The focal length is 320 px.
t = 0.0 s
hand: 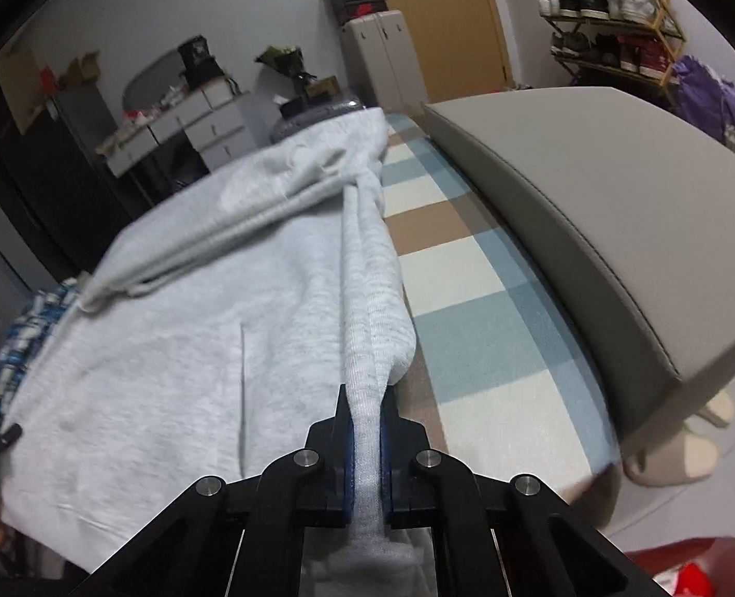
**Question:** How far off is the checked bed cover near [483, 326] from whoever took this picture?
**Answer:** About 7.3 in

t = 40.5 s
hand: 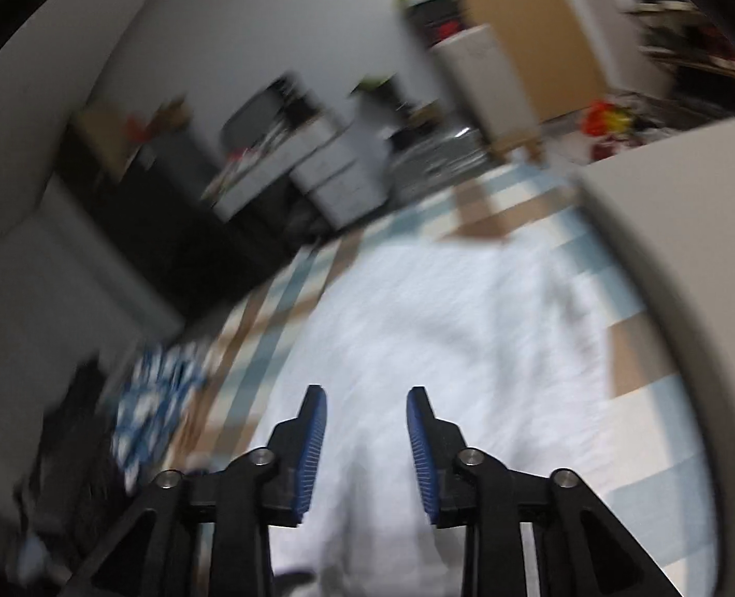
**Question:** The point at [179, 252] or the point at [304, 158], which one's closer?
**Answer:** The point at [304, 158]

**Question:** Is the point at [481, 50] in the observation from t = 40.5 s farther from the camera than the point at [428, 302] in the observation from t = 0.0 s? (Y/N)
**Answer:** Y

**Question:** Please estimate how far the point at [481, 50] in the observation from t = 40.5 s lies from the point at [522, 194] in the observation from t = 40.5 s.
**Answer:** About 50.8 in

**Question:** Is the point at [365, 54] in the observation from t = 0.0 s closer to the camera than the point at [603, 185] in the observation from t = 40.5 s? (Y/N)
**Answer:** N

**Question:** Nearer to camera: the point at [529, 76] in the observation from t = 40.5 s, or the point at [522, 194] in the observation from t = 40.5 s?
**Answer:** The point at [522, 194] in the observation from t = 40.5 s

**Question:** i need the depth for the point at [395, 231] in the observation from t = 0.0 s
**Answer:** About 10.9 in

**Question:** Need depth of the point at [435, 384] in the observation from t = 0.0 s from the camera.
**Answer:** About 6.7 in

